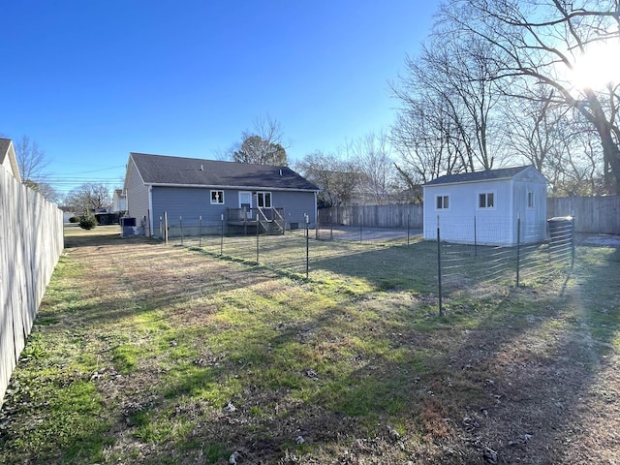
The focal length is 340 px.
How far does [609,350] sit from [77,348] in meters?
5.68

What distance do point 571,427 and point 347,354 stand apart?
1847 millimetres

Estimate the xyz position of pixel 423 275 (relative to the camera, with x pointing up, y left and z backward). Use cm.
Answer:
(-96, -252, -765)

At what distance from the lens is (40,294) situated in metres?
5.28

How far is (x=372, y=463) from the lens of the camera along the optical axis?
6.68ft

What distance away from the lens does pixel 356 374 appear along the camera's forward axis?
313 cm

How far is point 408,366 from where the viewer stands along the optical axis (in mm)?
3266

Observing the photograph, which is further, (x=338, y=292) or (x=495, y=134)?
(x=495, y=134)

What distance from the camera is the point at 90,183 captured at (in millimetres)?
59875

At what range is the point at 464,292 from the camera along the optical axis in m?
6.11

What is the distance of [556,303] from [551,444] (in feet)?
12.8

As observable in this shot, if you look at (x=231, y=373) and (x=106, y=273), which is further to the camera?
(x=106, y=273)

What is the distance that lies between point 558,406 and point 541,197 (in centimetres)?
1436

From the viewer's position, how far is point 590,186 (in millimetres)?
24219

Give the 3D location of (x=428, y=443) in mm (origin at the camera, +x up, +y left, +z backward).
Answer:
(-1344, -757, -2199)

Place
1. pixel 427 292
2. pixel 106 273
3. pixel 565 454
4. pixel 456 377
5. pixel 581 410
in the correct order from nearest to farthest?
pixel 565 454 → pixel 581 410 → pixel 456 377 → pixel 427 292 → pixel 106 273

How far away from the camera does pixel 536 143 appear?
24.6 m

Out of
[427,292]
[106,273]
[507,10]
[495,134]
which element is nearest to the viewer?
[427,292]

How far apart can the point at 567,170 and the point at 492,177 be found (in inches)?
651

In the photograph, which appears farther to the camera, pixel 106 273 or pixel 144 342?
pixel 106 273

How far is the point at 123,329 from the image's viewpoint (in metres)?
4.34

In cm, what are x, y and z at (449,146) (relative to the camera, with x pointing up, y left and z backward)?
(634, -1027, -2548)

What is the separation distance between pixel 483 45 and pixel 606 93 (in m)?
5.28
